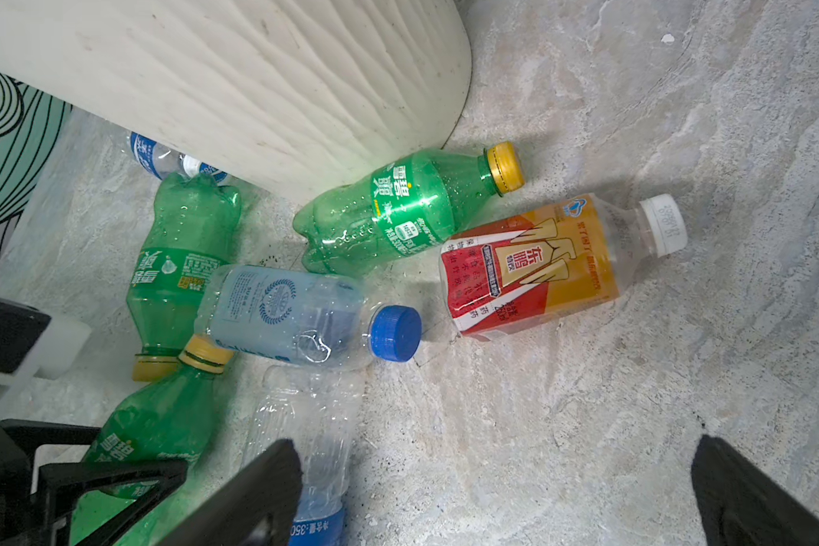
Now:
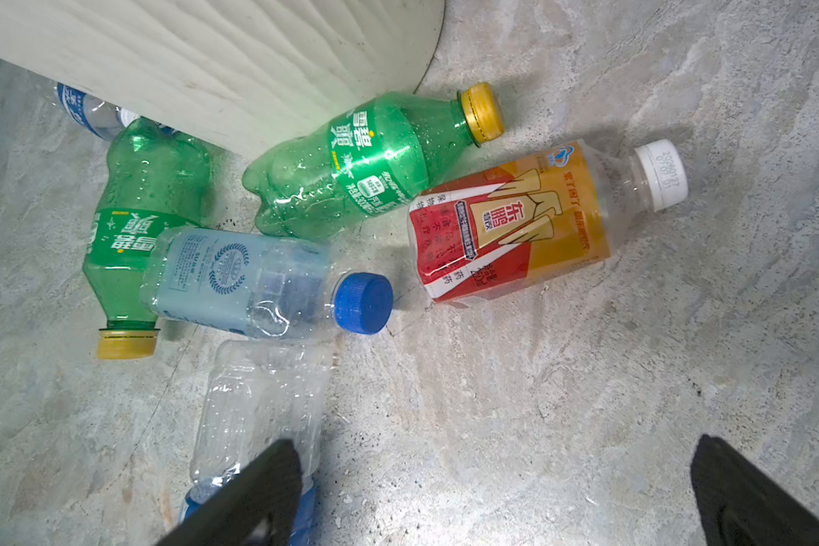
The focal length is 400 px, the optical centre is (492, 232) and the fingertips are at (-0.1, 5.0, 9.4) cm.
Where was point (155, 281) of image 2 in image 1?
[209, 312]
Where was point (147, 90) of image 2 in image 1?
[224, 147]
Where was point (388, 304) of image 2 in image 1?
[417, 335]
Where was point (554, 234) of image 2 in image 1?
[569, 275]
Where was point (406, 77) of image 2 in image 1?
[437, 134]
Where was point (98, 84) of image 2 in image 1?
[185, 142]
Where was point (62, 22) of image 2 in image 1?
[168, 95]
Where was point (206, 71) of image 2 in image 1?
[275, 132]
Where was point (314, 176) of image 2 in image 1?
[357, 220]
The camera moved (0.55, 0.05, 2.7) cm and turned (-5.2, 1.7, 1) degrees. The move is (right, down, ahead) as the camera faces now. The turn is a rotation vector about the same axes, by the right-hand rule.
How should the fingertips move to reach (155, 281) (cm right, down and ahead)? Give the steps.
In image 1: (209, 312)
Lens distortion: small
Corrected for the turn = (209, 312) rotated by (5.2, -1.7, -1) degrees = (196, 281)
Parallax in x = 196 − 155 = 41 px
Pixels from centre = 196 − 492 = -296 px
Depth = (focal length × move right − pixels from centre × move ahead) ÷ parallax = (400 × 0.55 − (-296) × 2.7) ÷ 41 = (220 − (-799.2)) ÷ 41 = 1019.2 ÷ 41 = 24.9 cm
Right of the camera ≈ -21.2 cm
Down from the camera ≈ 2.8 cm
From the fingertips = (right, down, depth) − fingertips = (-21.2, 2.8, 24.9) − (-0.1, 5.0, 9.4) = (-21.1, -2.2, 15.5) cm
Between the fingers? no
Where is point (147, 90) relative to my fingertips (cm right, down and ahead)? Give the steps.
In image 1: (224, 147)
Lens distortion: small
Corrected for the turn = (224, 147) rotated by (5.2, -1.7, -1) degrees = (198, 111)
Parallax in x = 198 − 147 = 51 px
Pixels from centre = 198 − 492 = -294 px
Depth = (focal length × move right − pixels from centre × move ahead) ÷ parallax = (400 × 0.55 − (-294) × 2.7) ÷ 51 = (220 − (-793.8)) ÷ 51 = 1013.8 ÷ 51 = 19.9 cm
Right of the camera ≈ -17.3 cm
Down from the camera ≈ -6.6 cm
From the fingertips = (right, down, depth) − fingertips = (-17.3, -6.6, 19.9) − (-0.1, 5.0, 9.4) = (-17.2, -11.6, 10.5) cm
Between the fingers? no
